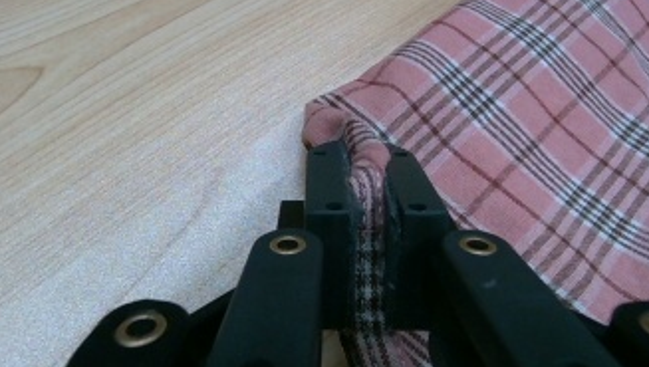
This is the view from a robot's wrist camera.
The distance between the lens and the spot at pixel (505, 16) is 0.13 m.
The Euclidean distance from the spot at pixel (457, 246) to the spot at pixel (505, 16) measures 0.10 m.
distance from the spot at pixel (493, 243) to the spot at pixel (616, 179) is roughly 0.06 m
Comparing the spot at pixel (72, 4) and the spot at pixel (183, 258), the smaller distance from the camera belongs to the spot at pixel (183, 258).
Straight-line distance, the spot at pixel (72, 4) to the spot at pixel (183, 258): 0.10 m.
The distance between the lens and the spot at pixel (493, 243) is 0.07 m.
